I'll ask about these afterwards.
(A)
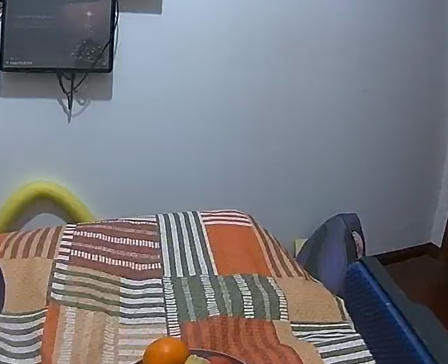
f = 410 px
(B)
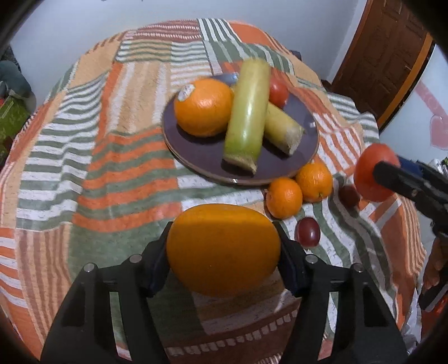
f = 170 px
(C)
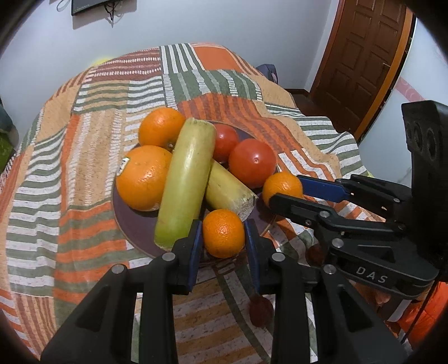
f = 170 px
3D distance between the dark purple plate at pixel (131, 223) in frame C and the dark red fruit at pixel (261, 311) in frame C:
0.14 m
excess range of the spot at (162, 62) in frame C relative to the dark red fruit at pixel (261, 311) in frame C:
0.25 m
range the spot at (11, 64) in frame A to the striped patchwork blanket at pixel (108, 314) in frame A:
0.97 m
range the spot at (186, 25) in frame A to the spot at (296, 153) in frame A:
0.72 m
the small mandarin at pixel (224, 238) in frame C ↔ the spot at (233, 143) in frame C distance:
0.11 m
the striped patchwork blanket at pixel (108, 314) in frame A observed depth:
0.63 m
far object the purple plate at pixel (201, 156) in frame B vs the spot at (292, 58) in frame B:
the spot at (292, 58) in frame B
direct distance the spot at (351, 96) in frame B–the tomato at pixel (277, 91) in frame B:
2.03 m
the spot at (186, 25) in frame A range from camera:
1.45 m
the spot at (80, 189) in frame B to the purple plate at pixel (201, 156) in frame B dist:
0.14 m
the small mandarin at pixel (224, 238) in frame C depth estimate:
0.10 m
